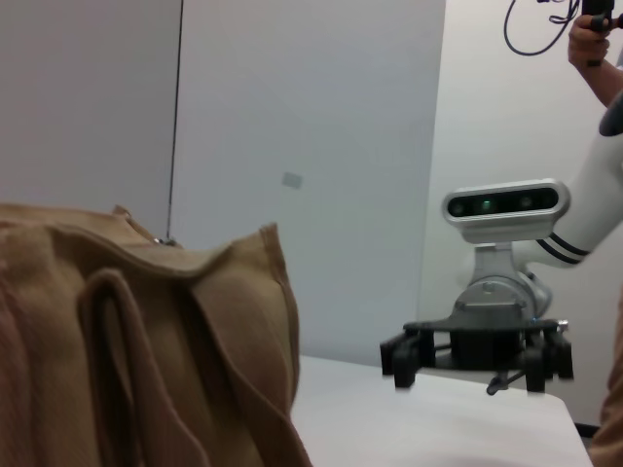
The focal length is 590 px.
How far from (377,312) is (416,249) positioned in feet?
0.381

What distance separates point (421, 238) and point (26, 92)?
0.563 metres

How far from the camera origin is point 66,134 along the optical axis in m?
0.736

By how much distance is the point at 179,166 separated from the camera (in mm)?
992

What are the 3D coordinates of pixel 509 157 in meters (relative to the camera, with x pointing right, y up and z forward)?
(0.739, 0.286, 2.156)

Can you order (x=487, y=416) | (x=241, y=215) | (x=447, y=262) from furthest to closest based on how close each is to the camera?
(x=447, y=262)
(x=241, y=215)
(x=487, y=416)

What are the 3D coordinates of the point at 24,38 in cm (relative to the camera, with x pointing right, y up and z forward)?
(-30.3, 21.4, 64.7)

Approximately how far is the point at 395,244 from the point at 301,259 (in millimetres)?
153

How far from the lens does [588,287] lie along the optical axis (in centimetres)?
239.2

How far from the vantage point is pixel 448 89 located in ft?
7.208

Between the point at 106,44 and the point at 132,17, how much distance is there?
7.7 centimetres

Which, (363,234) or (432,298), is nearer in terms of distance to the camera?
(363,234)

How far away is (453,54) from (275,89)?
144.9 cm

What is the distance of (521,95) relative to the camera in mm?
2139

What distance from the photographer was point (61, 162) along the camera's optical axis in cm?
73.6

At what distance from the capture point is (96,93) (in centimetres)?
78.2

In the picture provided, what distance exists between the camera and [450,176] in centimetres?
220.7

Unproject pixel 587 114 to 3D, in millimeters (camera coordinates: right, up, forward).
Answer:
(986, 426, 2093)

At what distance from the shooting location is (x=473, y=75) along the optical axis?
2.174m

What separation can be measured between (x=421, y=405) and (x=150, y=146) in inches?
21.74

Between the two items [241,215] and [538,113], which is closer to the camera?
[241,215]

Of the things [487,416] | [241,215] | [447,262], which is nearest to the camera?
[487,416]
